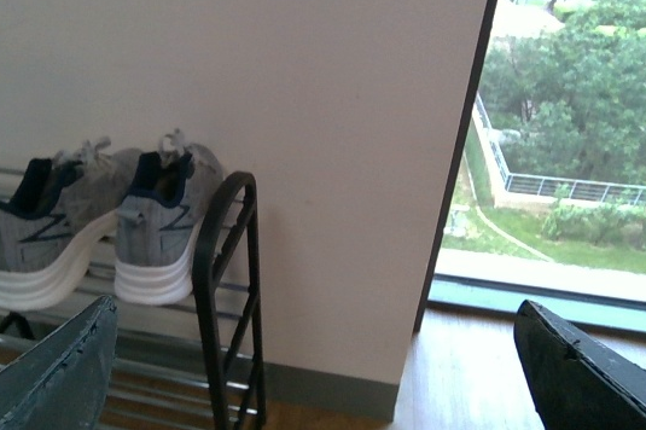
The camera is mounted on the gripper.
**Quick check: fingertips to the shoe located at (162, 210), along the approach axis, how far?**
27.4 cm

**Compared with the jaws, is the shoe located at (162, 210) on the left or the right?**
Left

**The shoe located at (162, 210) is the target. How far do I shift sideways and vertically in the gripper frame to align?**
10.6 cm to the left, then 13.8 cm down

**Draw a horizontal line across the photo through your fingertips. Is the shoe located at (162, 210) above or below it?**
Above

